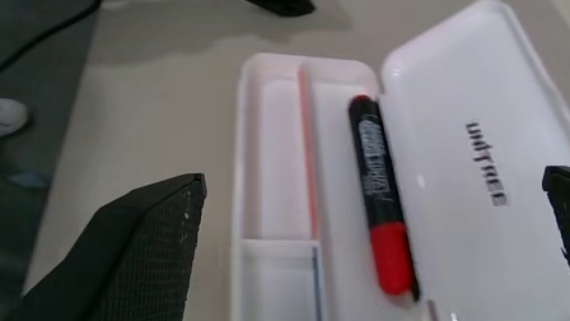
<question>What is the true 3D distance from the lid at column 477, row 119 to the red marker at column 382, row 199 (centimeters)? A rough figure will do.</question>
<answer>~7 cm.</answer>
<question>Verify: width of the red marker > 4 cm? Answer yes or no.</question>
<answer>No.</answer>
